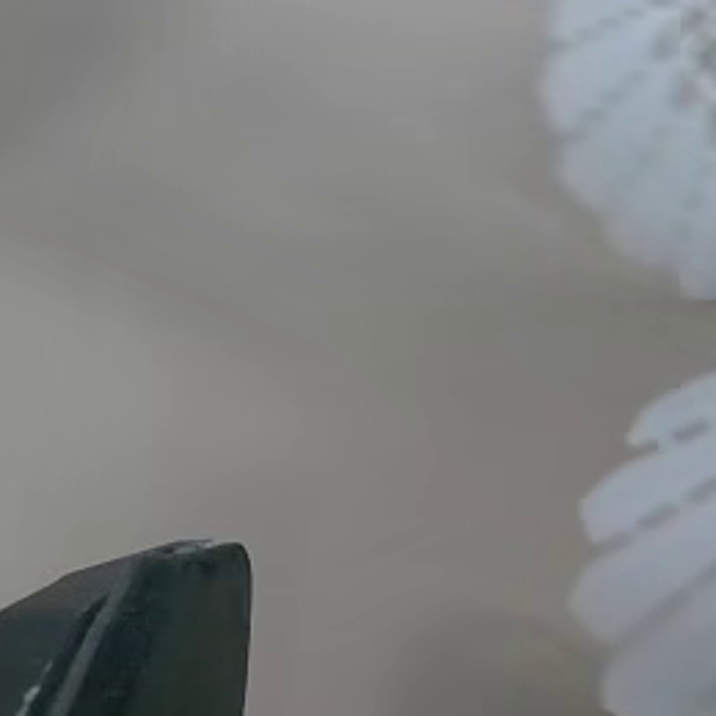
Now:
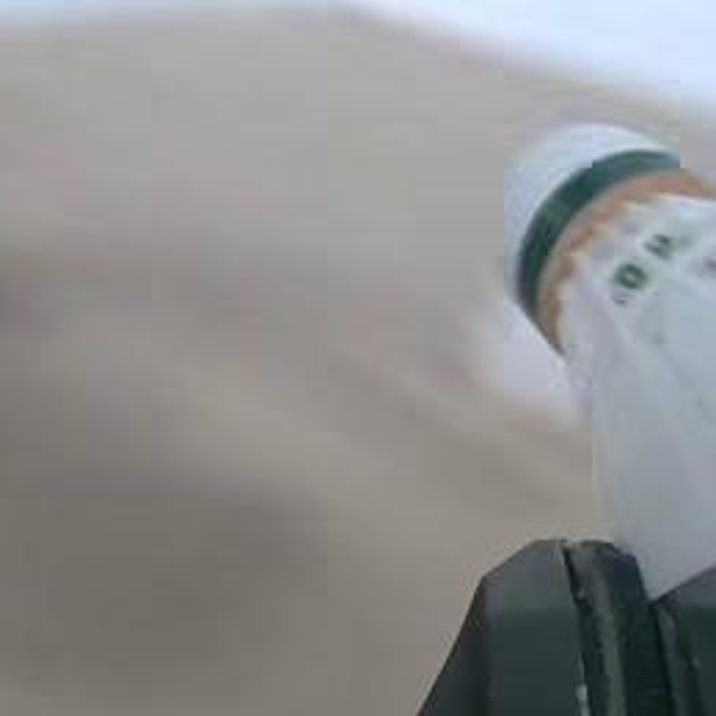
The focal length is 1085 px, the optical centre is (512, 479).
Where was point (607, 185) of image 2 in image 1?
moved
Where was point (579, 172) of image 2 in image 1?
moved
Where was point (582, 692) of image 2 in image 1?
on the gripper
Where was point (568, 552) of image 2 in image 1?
on the gripper
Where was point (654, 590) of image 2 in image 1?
on the gripper
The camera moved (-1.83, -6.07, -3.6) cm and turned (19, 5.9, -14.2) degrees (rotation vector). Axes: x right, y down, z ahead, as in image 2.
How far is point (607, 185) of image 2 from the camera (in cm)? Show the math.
Match in image 1: it moved, so can't triangulate
Depth by eye: about 11.8 cm
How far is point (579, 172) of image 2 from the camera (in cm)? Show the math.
Match in image 1: it moved, so can't triangulate
Depth by eye: about 12.0 cm
